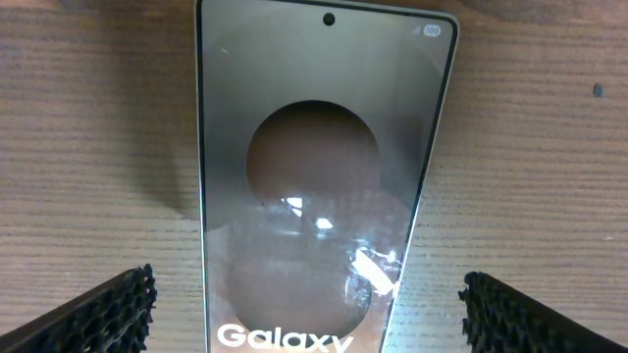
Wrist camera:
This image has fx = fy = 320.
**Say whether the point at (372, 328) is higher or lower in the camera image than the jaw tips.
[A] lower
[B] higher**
A

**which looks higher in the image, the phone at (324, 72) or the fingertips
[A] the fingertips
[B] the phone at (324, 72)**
B

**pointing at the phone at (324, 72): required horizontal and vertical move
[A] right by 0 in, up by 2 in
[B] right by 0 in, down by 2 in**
A

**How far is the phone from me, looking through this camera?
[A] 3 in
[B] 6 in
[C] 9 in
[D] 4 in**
D

